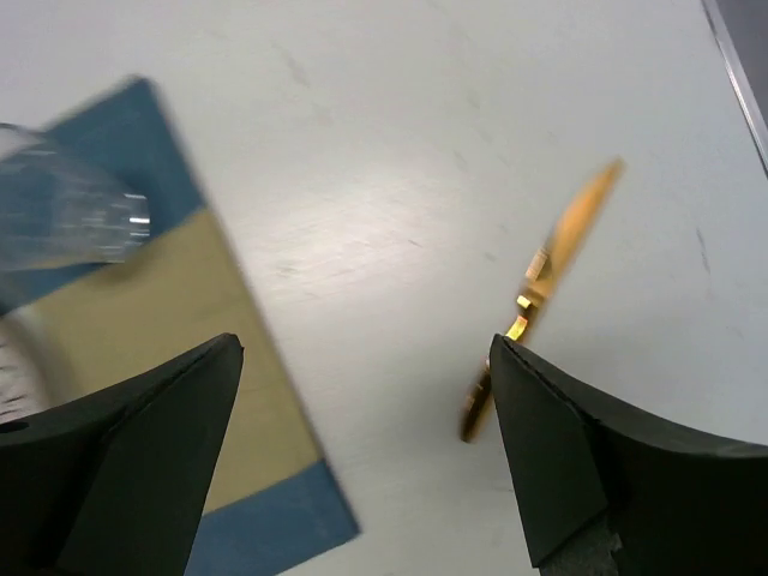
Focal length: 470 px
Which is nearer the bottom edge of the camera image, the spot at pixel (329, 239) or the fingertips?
The fingertips are closer to the bottom edge than the spot at pixel (329, 239).
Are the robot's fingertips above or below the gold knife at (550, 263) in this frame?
In the frame, the robot's fingertips are below the gold knife at (550, 263).
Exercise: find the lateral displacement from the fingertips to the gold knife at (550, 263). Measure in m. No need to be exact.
Something like 0.12 meters right.
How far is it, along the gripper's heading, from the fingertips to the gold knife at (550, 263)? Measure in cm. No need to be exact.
14 centimeters forward.
